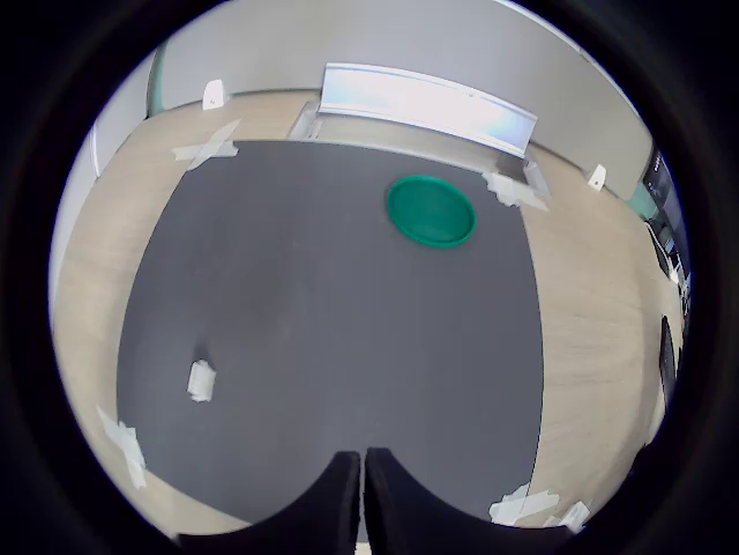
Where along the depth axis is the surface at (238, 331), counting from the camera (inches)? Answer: 8.8 inches
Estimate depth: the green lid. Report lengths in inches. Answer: 11.9 inches
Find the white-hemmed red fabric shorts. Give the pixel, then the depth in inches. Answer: can't see any white-hemmed red fabric shorts
